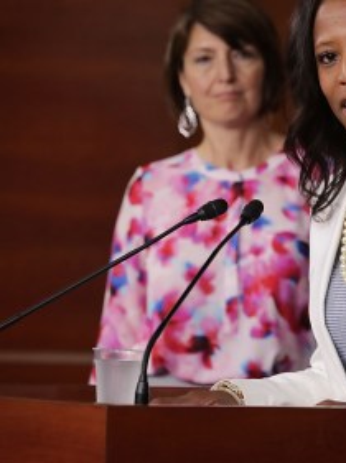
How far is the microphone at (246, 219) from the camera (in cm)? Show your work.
Opposite edges: (256, 199), (135, 402)
Actual span across the line of sight ≈ 32.3 cm
Span in pixels = √((256 - 135)² + (402 - 199)²) = 236 px
Focal length ≈ 3470 px
Distance from the camera = focal length · actual span / span in pixels = 3470 · 32.3 / 236 = 474.9 cm
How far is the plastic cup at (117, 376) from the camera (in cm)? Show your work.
Opposite edges: (118, 348), (118, 405)
Actual span across the line of sight ≈ 7.9 cm
Span in pixels = 405 - 348 = 57 px
Distance from the camera = focal length · actual span / span in pixels = 3470 · 7.9 / 57 = 480.9 cm
